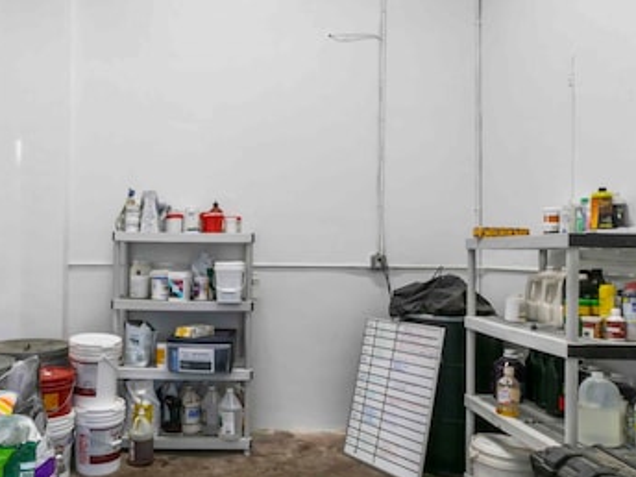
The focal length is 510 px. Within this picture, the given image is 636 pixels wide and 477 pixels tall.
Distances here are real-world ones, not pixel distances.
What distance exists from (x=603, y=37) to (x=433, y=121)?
1.09 meters

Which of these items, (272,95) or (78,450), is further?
(272,95)

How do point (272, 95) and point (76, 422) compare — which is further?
point (272, 95)

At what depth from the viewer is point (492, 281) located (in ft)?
10.8

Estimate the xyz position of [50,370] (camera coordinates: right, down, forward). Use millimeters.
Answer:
(-1318, 655, 2284)

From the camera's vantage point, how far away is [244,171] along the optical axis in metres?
3.22

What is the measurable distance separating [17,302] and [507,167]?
3031 mm

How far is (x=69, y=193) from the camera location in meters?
3.00

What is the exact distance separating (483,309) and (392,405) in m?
0.70

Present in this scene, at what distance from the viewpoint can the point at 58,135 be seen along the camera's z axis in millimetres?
2954

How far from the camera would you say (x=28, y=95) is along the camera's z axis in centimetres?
292

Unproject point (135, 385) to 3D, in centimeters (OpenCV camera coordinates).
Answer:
(-103, 83, 270)

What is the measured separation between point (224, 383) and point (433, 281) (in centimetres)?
134

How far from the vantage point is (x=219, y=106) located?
3.20m

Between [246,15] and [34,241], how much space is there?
6.49ft

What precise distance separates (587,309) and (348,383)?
5.07 feet

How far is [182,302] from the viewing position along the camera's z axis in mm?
2765

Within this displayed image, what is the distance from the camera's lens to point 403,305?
3.01m

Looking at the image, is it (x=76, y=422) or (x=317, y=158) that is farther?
(x=317, y=158)

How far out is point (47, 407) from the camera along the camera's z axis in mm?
2235

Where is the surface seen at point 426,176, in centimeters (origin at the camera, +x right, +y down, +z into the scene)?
(64, -39, 343)

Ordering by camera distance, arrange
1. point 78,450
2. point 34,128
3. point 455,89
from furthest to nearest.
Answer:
point 455,89 > point 34,128 > point 78,450

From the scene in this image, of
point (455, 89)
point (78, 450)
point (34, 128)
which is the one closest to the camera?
point (78, 450)
